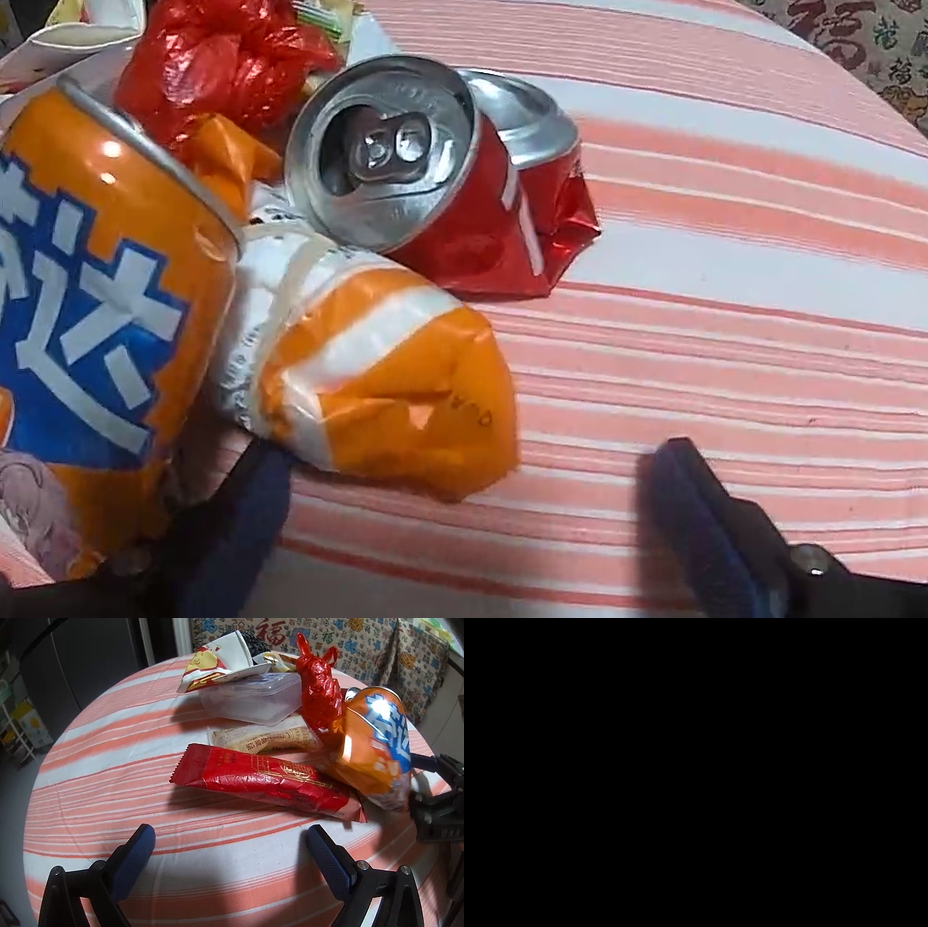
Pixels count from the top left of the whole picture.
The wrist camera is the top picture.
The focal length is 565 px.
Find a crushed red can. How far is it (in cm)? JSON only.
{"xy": [461, 181], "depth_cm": 12.4}
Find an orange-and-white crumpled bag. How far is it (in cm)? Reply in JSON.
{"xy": [387, 373], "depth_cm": 9.7}
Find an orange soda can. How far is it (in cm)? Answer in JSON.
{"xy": [86, 282], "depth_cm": 7.0}
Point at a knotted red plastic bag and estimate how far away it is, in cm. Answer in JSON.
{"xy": [232, 45], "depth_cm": 12.5}
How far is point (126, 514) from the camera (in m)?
0.080
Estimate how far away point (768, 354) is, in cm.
13.4
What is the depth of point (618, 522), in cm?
10.9
